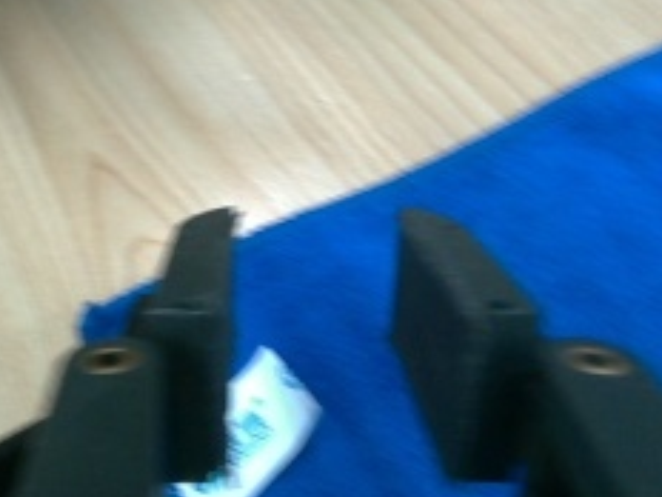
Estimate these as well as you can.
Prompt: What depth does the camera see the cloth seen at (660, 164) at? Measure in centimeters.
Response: 18.3 centimeters

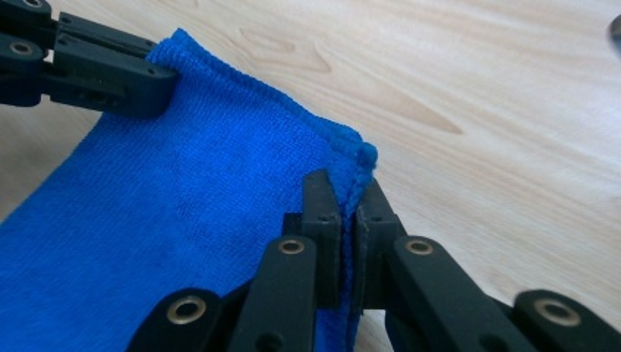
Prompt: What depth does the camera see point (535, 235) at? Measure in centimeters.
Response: 12.6 centimeters

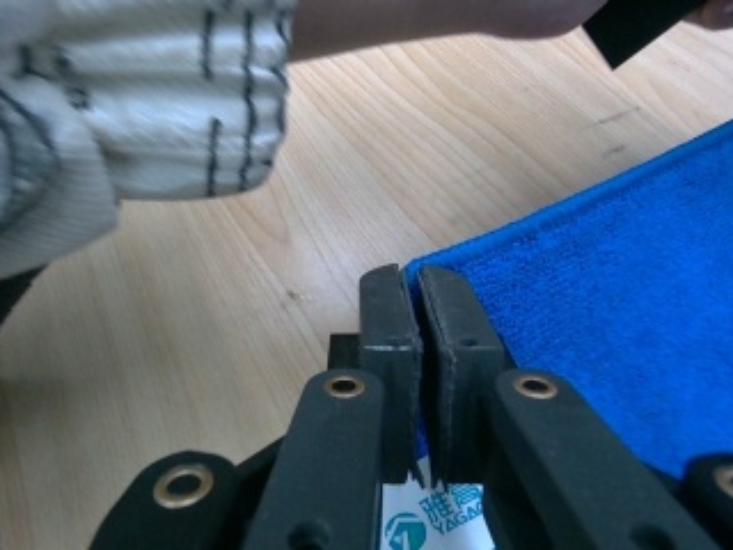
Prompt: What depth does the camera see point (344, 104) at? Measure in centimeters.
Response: 27.6 centimeters

